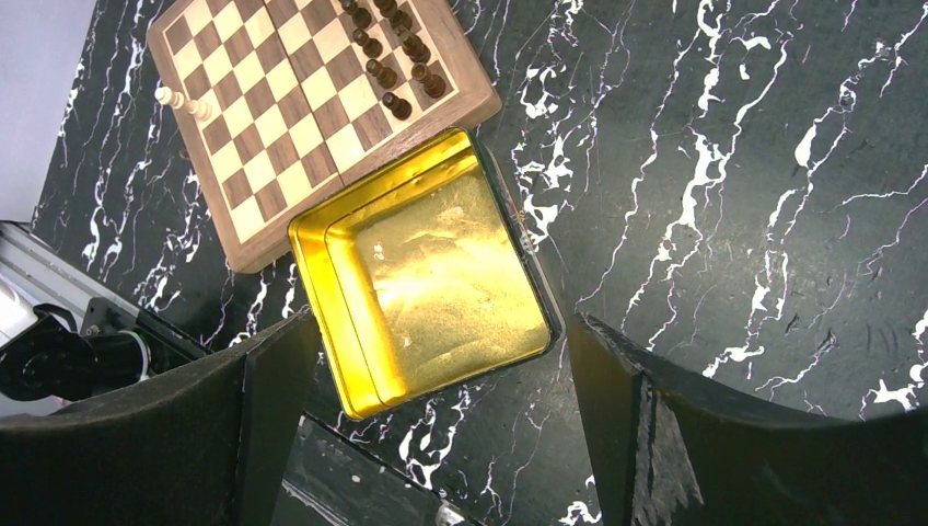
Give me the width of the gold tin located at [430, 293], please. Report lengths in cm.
approx. 17.5 cm
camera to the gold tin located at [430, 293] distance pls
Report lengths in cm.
approx. 39.2 cm
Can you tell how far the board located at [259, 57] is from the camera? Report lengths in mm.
approx. 436 mm
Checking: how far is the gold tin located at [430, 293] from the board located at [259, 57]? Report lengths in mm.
approx. 273 mm
